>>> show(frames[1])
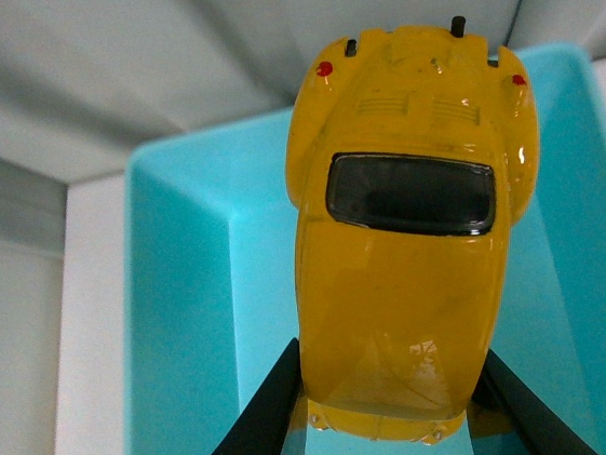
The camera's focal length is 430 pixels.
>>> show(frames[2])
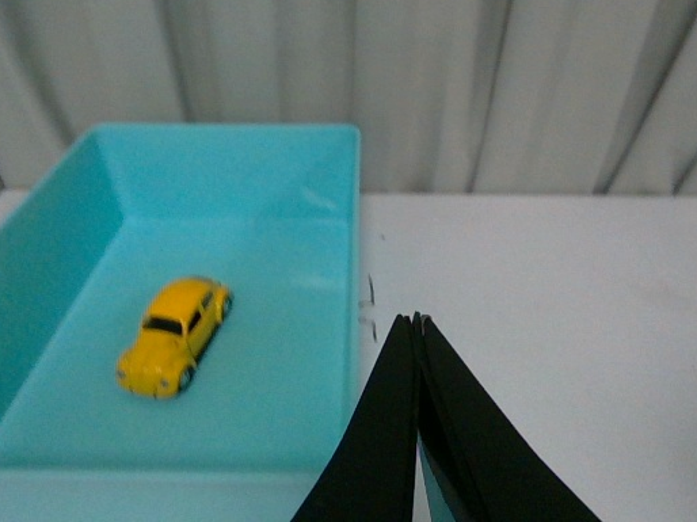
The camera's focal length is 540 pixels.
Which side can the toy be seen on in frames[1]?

right

